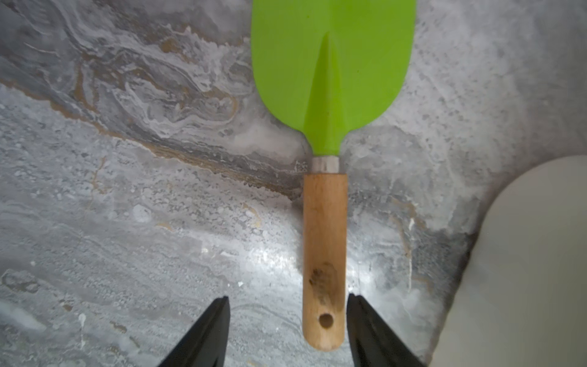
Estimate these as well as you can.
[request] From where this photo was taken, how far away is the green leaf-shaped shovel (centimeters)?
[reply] 8.9
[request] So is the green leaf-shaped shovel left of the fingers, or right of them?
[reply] right
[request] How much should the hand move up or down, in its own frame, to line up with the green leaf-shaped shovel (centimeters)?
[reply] up by 9.8
